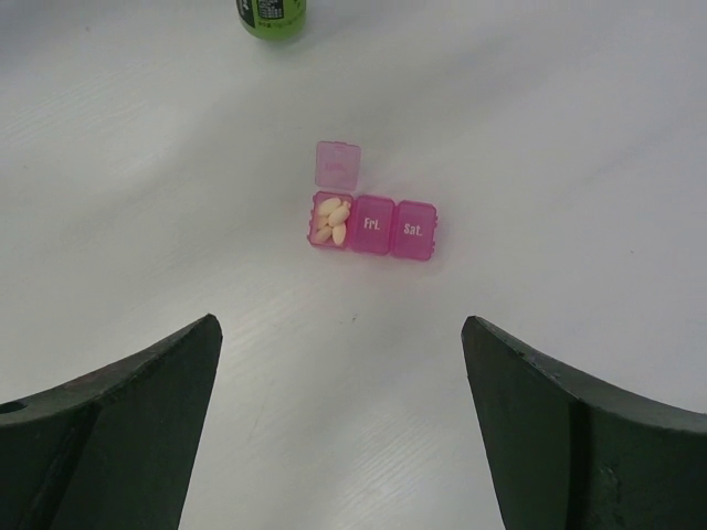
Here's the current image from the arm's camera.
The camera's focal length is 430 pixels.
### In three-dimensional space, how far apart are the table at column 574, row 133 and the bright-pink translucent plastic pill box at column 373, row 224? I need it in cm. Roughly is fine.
18 cm

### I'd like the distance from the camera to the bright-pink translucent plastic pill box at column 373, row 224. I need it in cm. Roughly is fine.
29 cm

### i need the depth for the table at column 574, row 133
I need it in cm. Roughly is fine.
33 cm

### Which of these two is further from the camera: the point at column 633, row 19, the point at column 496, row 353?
the point at column 633, row 19

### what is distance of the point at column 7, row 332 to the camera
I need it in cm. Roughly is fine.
30 cm

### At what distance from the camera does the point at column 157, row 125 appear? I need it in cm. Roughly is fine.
33 cm

